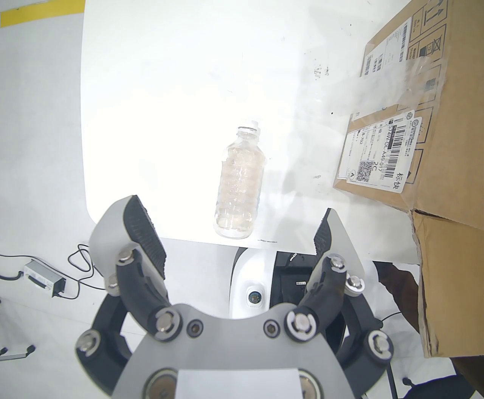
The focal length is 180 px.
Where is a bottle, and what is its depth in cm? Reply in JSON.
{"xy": [242, 161], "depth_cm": 26.1}
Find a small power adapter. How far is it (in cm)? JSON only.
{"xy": [53, 283], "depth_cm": 105.7}
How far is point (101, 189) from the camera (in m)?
0.338
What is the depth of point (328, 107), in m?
0.288
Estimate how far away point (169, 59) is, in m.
0.285
